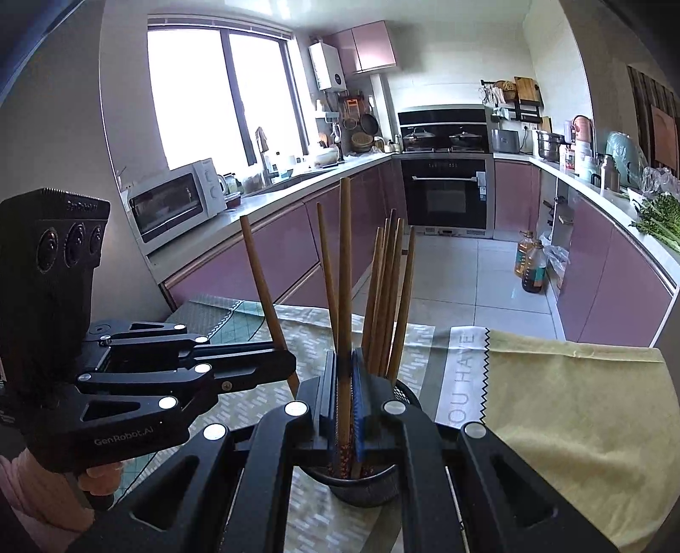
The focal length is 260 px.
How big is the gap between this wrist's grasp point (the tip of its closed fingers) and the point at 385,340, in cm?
4.7

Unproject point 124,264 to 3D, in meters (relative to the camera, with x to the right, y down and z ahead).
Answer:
(-0.473, -0.065, 0.419)

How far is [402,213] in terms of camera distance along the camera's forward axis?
234.1 centimetres

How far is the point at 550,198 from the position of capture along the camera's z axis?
4.167ft

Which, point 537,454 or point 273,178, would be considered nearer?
point 537,454

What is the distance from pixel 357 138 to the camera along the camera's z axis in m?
2.384

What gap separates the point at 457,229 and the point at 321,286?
1.573 meters

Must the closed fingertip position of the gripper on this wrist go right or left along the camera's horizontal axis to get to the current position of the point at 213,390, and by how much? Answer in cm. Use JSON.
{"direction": "left", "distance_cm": 5.8}

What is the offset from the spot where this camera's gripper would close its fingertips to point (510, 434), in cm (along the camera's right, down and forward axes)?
(16.2, 9.9, 5.6)

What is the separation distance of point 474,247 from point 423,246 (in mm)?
461

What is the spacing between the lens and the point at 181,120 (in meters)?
1.046

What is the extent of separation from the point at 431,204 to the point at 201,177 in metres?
1.959

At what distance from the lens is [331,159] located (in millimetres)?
1933

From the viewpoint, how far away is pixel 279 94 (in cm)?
171.1

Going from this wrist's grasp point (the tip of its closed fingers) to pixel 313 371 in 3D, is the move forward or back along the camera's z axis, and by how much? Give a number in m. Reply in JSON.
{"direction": "forward", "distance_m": 0.185}

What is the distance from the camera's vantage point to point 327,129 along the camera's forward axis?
2046mm

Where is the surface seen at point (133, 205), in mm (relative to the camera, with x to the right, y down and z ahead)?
(-679, -289, 613)

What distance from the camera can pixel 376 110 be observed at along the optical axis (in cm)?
227.1

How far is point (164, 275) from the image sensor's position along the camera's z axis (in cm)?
59.7

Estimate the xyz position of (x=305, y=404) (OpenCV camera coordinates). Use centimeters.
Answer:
(-1.2, 3.5, 7.8)

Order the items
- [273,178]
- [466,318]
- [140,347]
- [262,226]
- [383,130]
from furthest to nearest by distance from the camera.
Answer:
[383,130]
[273,178]
[466,318]
[262,226]
[140,347]

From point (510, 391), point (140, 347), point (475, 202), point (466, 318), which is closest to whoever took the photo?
point (140, 347)

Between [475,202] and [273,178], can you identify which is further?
[475,202]

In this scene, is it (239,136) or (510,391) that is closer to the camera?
(510,391)

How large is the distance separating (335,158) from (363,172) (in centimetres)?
44.5

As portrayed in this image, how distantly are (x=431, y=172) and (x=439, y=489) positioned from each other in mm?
2380

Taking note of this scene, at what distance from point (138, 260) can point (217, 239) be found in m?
0.318
